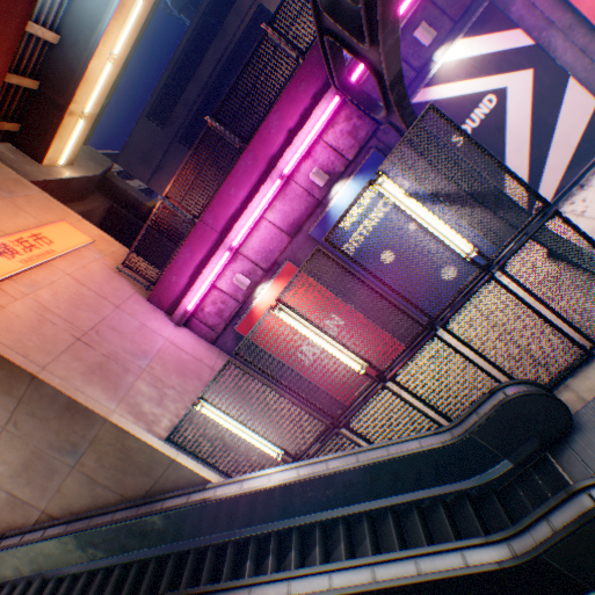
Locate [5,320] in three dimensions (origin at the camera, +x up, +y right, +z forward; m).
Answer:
(-0.44, -5.75, 6.99)

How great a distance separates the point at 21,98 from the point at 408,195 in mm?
15019

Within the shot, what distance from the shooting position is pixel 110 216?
18702 mm

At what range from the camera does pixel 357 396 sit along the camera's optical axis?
691cm

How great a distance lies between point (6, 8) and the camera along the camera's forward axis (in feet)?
27.5

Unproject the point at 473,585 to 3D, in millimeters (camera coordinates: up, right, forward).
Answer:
(-3337, 2033, 4635)

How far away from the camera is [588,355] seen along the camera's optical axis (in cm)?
654

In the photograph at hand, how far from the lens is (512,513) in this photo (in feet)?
20.4

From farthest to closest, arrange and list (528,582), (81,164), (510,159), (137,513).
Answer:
(81,164) → (510,159) → (137,513) → (528,582)

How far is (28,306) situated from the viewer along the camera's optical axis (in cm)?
762

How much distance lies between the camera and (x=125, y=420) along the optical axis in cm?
712

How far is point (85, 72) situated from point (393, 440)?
15.2 m

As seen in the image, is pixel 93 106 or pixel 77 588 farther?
pixel 93 106

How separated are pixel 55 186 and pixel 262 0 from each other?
2089cm

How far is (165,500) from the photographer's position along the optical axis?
731cm

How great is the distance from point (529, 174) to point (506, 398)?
6.01 meters

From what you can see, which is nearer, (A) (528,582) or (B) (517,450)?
(A) (528,582)

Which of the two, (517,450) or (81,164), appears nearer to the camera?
(517,450)

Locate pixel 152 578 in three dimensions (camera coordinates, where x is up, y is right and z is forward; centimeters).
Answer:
(-520, -273, 703)

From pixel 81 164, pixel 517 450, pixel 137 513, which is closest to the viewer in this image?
pixel 517 450

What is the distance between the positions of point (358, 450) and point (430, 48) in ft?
28.5

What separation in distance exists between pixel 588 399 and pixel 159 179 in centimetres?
3002

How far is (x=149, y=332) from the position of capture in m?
9.59
